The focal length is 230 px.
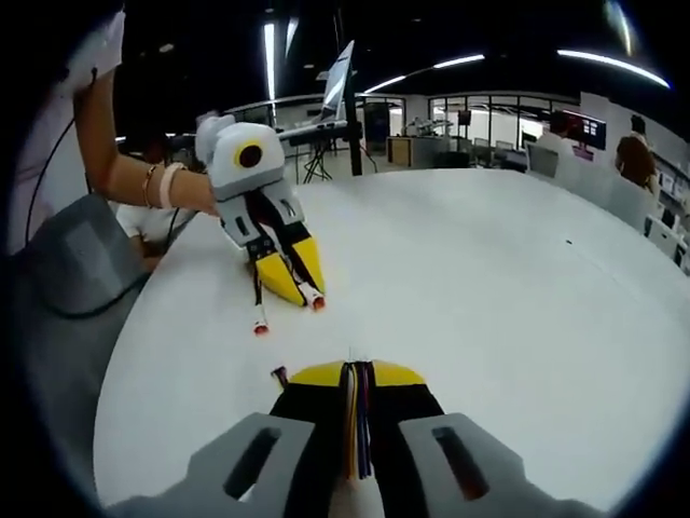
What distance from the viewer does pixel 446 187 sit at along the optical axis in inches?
18.46

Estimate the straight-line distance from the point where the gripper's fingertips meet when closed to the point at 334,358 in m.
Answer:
0.025

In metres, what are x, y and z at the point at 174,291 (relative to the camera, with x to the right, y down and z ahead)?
(-0.208, 0.035, 0.204)

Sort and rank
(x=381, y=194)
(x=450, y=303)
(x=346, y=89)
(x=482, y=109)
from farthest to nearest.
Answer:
(x=482, y=109) → (x=346, y=89) → (x=381, y=194) → (x=450, y=303)

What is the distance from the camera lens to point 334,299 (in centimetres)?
18.4

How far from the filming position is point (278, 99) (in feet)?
15.399

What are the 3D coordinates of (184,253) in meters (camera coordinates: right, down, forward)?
(-0.263, -0.014, 0.287)

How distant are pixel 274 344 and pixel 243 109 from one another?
6749mm

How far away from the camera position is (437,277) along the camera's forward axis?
197 mm

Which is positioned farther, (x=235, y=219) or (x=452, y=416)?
(x=235, y=219)

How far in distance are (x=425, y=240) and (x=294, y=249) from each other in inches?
6.08

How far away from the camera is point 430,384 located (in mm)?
113

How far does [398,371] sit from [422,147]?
522.3 centimetres

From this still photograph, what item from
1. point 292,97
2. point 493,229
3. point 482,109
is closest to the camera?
point 493,229

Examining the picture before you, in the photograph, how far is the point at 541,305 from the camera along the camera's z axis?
0.482ft

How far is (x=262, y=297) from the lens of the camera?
0.628 feet

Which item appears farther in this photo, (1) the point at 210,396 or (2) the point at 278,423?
(1) the point at 210,396

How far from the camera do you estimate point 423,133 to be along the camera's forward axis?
4.660m

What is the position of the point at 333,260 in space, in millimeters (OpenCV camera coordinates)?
(-19, -1, 235)

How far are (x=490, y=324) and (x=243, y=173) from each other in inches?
9.48

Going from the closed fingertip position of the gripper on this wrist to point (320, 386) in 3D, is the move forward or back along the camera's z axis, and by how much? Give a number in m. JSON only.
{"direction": "back", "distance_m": 0.046}

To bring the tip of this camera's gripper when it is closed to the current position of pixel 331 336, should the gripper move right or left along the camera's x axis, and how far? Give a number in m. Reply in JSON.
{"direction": "left", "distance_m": 0.025}

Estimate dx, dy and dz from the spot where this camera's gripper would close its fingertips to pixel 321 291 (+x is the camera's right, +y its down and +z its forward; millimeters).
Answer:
(-35, -31, 53)

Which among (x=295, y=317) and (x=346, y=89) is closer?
(x=295, y=317)

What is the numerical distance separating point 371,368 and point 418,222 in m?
0.242

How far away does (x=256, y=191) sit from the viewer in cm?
20.8

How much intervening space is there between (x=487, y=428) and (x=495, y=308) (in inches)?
4.03
